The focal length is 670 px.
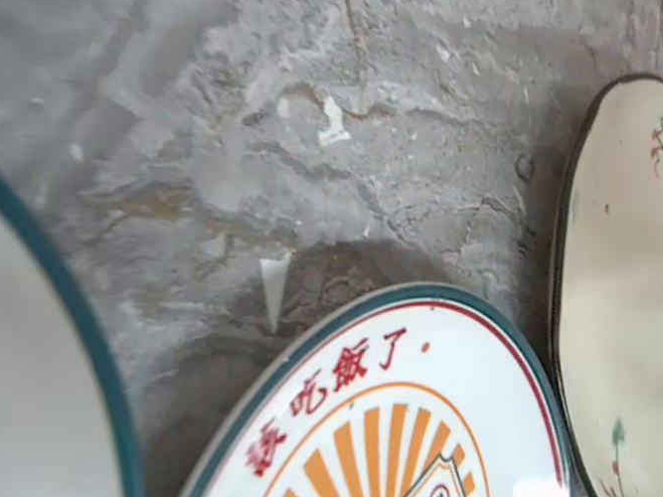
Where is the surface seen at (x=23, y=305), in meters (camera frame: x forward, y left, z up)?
(0.124, 0.054, -0.009)

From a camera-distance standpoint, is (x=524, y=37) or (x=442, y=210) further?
(x=524, y=37)

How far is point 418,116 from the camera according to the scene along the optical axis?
0.221m

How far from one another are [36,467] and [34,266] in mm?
37

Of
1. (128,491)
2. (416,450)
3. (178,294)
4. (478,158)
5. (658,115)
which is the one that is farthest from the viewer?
(658,115)

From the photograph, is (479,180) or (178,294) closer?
(178,294)

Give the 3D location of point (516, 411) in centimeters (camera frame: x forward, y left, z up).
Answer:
(23.7, -6.6, -5.3)

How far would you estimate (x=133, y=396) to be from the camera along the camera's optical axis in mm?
159

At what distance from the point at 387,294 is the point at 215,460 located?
0.062 meters

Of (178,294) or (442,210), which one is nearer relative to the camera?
(178,294)

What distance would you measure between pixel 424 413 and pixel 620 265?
0.155 metres

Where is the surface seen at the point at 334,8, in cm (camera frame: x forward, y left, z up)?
(19.5, -0.1, 6.7)

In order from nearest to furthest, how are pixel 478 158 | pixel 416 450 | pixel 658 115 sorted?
pixel 416 450
pixel 478 158
pixel 658 115

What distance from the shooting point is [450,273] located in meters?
0.234

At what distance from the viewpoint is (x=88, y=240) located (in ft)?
0.495

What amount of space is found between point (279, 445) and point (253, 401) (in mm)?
23

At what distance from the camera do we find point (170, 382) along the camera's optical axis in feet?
0.542

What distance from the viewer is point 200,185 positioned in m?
0.168

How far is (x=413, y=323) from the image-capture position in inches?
7.92

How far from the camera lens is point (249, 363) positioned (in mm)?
180

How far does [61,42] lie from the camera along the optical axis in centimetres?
14.5

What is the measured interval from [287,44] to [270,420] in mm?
94

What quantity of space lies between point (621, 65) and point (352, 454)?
235 millimetres
